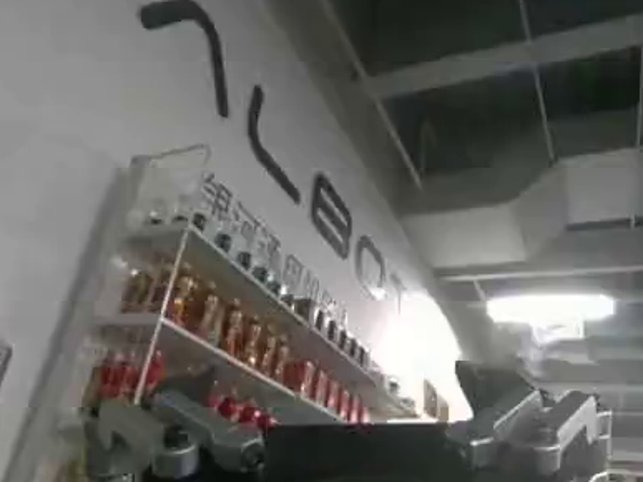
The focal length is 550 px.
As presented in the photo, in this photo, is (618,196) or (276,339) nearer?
(276,339)

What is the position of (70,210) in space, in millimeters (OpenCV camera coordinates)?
(-868, -106, 1883)

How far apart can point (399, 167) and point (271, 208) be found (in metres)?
2.462

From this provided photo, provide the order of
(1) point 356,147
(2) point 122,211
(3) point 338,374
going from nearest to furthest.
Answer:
(2) point 122,211, (3) point 338,374, (1) point 356,147

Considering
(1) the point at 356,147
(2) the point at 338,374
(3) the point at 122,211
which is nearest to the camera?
(3) the point at 122,211

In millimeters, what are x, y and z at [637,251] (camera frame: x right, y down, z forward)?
(3100, 107, 5417)

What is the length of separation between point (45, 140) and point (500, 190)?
152.45 inches

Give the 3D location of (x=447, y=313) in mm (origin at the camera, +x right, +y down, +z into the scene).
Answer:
(1498, 860, 6566)

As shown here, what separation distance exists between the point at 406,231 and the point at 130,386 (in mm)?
3954

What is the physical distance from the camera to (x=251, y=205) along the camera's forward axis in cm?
290.5

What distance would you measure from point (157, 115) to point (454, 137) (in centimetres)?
367.2

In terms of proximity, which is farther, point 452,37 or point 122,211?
point 452,37

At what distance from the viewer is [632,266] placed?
537.5 centimetres

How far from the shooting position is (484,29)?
3959 millimetres

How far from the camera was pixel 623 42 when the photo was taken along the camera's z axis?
3.612m

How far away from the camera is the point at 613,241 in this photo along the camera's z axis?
555.8 cm

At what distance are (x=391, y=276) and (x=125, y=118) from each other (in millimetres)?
3117

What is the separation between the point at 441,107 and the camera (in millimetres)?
5213

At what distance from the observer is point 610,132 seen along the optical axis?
4566mm

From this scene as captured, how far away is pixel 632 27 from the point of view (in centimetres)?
351.5

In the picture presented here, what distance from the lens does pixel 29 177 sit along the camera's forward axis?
175.2 cm

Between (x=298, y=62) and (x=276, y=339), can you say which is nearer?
(x=276, y=339)

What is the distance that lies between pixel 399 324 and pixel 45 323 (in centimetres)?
360.7
